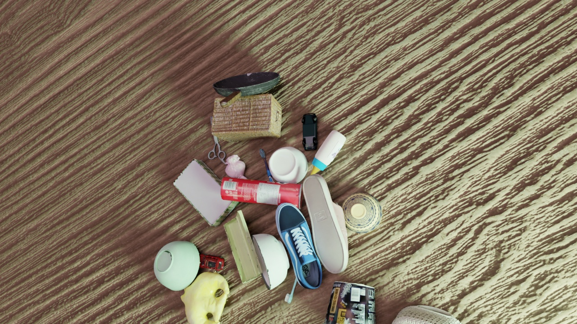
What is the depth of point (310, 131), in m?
1.202
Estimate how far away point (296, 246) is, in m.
1.059
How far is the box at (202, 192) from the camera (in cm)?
128.3
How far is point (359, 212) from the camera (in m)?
1.085
